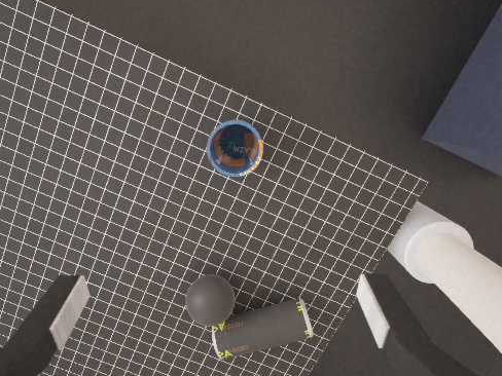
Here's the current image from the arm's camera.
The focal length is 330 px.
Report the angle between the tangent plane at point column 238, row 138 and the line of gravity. 90°.
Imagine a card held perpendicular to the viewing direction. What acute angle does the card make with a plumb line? 75°.
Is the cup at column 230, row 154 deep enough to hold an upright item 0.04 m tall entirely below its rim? Yes.
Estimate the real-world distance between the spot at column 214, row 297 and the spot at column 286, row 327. 0.11 m.
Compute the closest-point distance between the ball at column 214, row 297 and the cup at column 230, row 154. 0.15 m.
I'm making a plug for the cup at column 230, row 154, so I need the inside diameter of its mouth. 0.05 m.
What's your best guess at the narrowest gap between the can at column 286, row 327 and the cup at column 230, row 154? 0.20 m.
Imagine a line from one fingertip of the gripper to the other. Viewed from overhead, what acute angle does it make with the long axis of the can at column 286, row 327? 17°.
